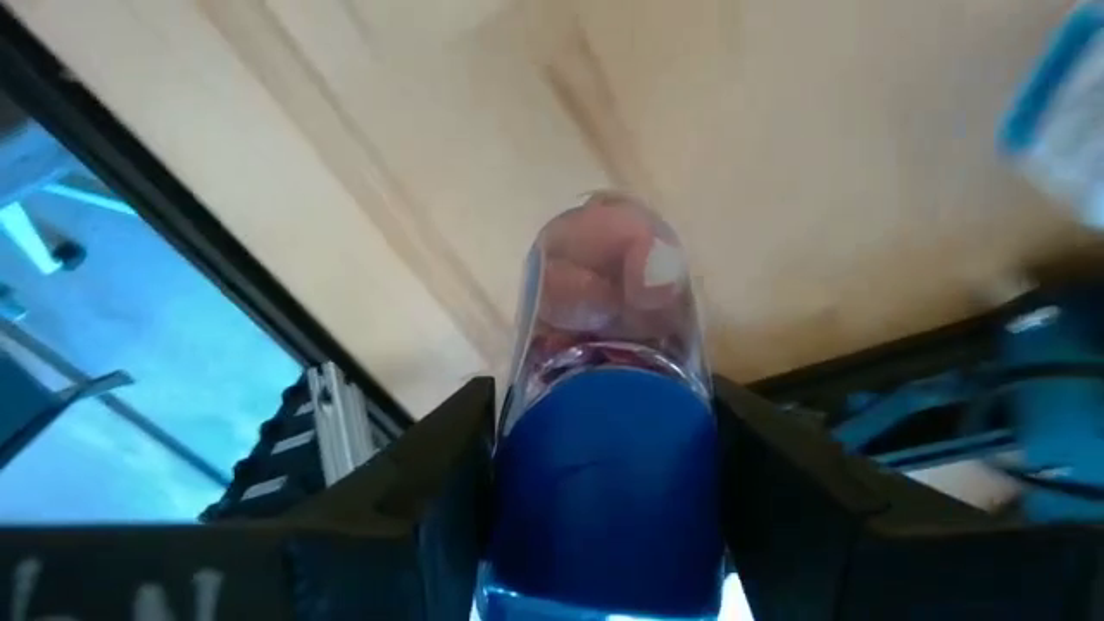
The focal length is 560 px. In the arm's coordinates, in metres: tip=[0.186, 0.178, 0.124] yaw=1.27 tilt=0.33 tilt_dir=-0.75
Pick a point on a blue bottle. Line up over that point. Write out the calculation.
Blue bottle: at (602, 406)
Spot straight below the gripper: (628, 160)
Gap right in the image: about 0.001 m
Gap up in the image: about 0.021 m, after correcting for the viewing angle (in raw pixels, the point is below the landing spot)
Image right, in the arm's axes = (cos(yaw), sin(yaw)) = (cos(1.27), sin(1.27)) = (0.296, 0.955)
Image up, in the arm's axes = (-sin(yaw), cos(yaw)) = (-0.955, 0.296)
Move = gap right * image right + gap up * image up = 0.001 * (0.296, 0.955) + 0.021 * (-0.955, 0.296) = (-0.020, 0.007) m
New position = tip + move = (0.186, 0.178) + (-0.020, 0.007) = (0.166, 0.185) m
Distance to move = sqrt((-0.020)^2 + 0.007^2) = 0.021 m
Lined up to begin with (within 0.02 m)? 0.021 >= 0.02, so no
